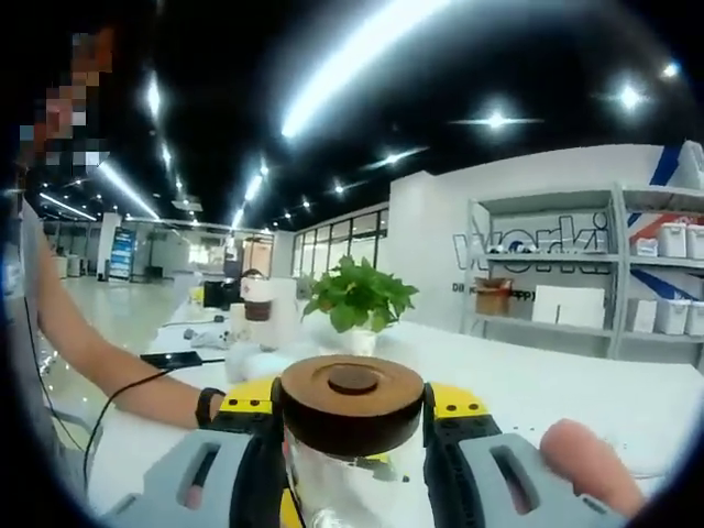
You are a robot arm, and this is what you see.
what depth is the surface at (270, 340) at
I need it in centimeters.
The camera is 56.8 centimeters from the surface at (270, 340).

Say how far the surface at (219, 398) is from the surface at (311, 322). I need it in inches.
It's about 31.0 inches.

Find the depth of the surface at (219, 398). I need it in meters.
0.234 meters.

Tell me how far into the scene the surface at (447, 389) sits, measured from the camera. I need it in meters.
Looks like 0.089 meters.

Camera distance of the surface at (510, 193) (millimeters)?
About 1737 millimeters from the camera.

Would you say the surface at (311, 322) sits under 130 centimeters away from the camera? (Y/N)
Y

